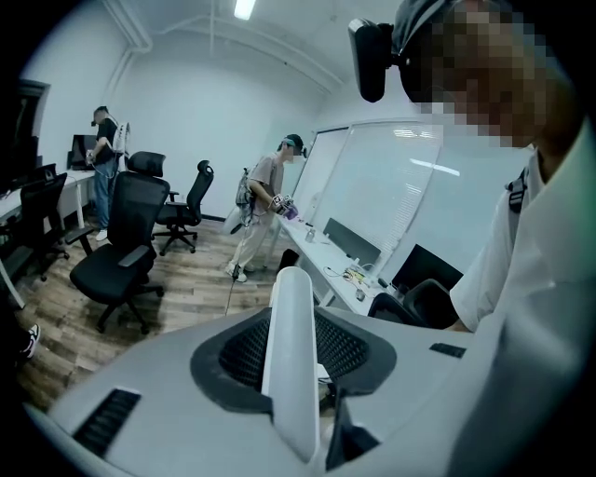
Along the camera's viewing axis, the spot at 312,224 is 2.1 metres out.
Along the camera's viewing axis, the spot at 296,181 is 2.8 metres out.
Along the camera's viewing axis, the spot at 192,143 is 1.7 metres out.
